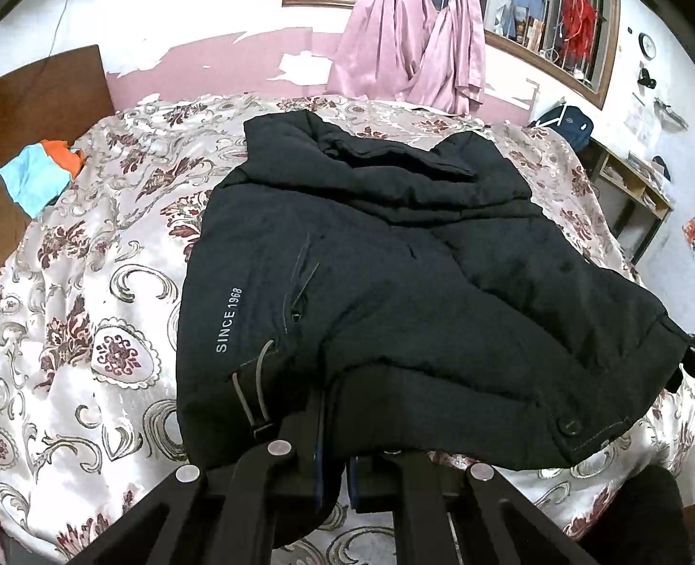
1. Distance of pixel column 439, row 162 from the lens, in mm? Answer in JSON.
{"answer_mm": 433}
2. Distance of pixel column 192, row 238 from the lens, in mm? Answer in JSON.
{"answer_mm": 282}
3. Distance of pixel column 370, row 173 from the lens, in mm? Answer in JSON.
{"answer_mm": 372}
